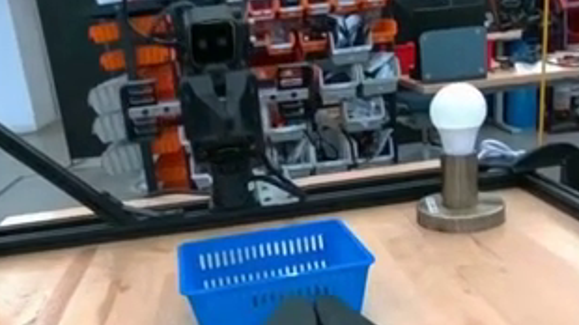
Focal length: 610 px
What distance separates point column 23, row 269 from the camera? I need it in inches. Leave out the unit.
26.6
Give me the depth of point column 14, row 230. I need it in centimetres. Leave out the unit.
77.8
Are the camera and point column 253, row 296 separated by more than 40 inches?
No.
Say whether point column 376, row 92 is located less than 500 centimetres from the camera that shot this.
Yes.
